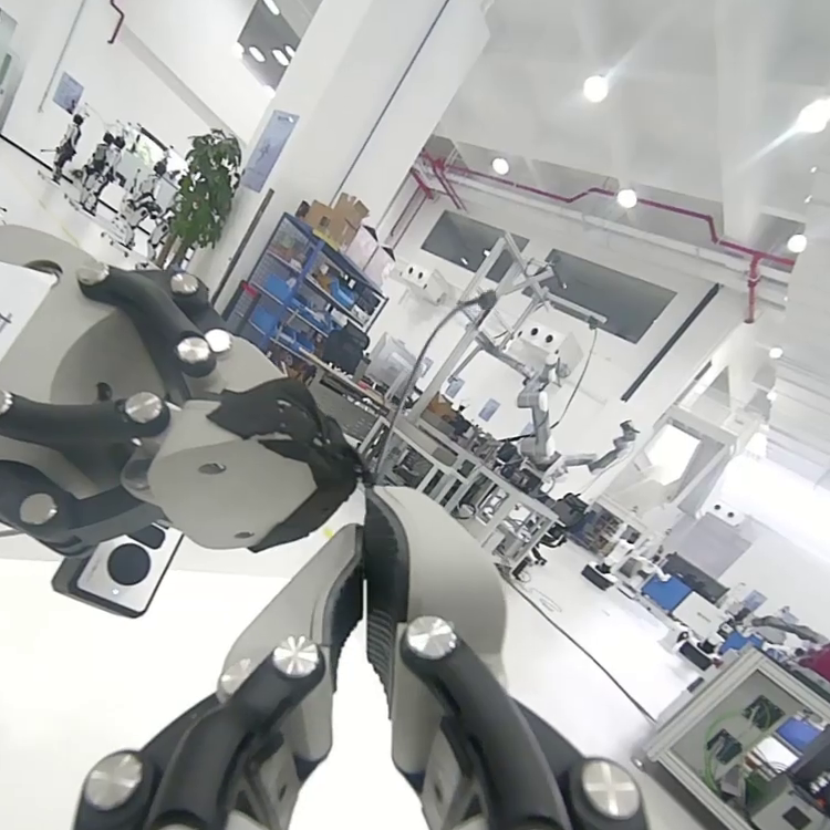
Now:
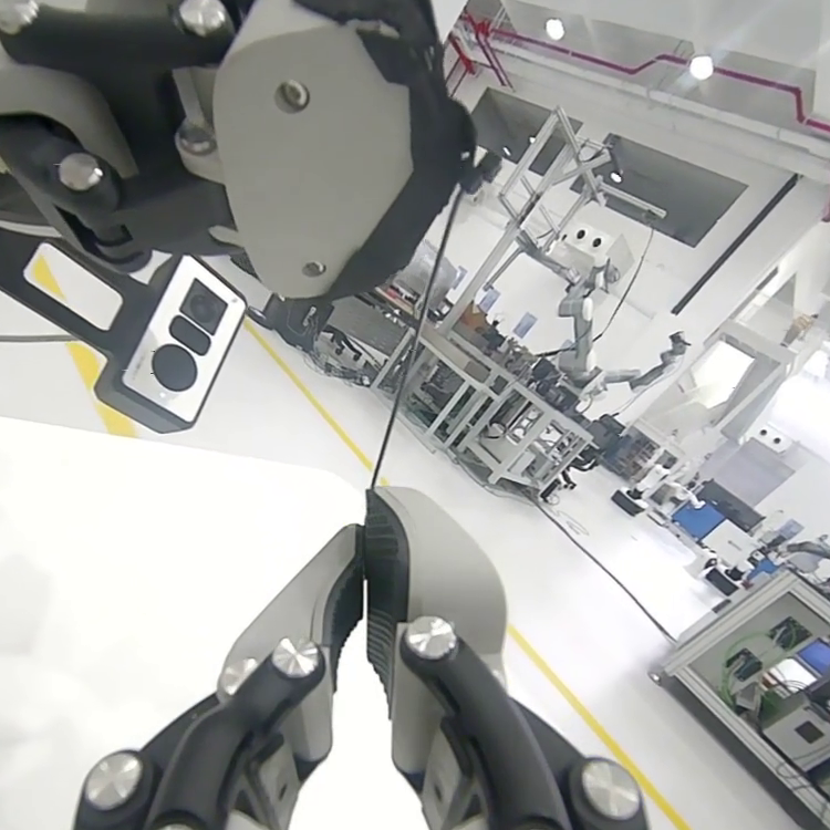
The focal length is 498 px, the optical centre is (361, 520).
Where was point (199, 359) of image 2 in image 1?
[153, 552]
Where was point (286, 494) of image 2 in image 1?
[251, 608]
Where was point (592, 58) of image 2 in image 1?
[534, 189]
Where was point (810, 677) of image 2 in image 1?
[791, 756]
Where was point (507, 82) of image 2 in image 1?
[461, 206]
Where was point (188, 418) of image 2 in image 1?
[140, 609]
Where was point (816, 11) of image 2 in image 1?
[719, 157]
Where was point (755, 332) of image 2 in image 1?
[698, 417]
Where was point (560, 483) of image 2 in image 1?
[531, 559]
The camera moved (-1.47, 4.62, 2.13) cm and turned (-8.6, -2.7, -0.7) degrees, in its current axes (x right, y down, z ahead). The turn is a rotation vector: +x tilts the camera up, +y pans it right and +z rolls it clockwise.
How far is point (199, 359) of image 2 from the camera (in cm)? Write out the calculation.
Same point in image 1: (153, 552)
Lens distortion: small
Corrected for the turn = (153, 552) rotated by (8.6, 2.7, 0.7) degrees = (180, 475)
Disparity in y = 475 - 359 = 116 px
Pixels from centre = 475 - 520 = -45 px
Depth = (focal length × move down - pixels from centre × move ahead) / disparity = (498 × 4.62 - (-45) × 2.13) / 116 = (2300.76 - (-95.85)) / 116 = 2396.61 / 116 = 20.7 cm
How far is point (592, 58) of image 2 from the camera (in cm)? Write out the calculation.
Same point in image 1: (534, 189)
Lens distortion: small
Corrected for the turn = (534, 189) rotated by (8.6, 2.7, 0.7) degrees = (590, 63)
Disparity in y = 63 - 58 = 5 px, too small to triangulate
Estimated depth ≈ 534.7 cm
